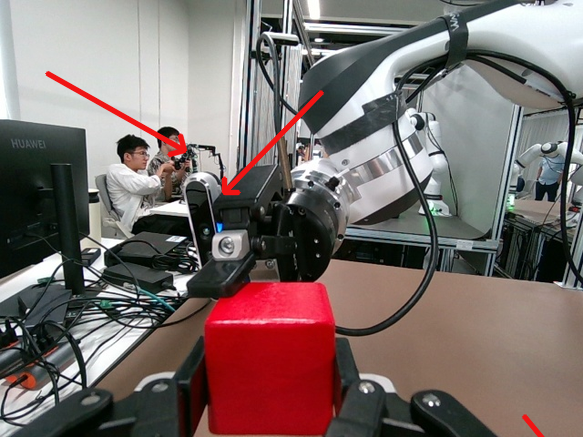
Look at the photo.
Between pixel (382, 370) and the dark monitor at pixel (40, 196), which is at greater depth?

the dark monitor at pixel (40, 196)

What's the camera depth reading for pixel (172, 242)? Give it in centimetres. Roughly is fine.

122 cm

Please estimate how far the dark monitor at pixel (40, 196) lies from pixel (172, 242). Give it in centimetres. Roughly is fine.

46 cm

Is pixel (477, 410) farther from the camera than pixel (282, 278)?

yes

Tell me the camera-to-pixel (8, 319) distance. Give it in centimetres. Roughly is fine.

63 cm

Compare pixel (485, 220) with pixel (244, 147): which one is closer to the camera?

pixel (244, 147)

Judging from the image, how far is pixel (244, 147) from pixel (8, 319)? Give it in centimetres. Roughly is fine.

87 cm

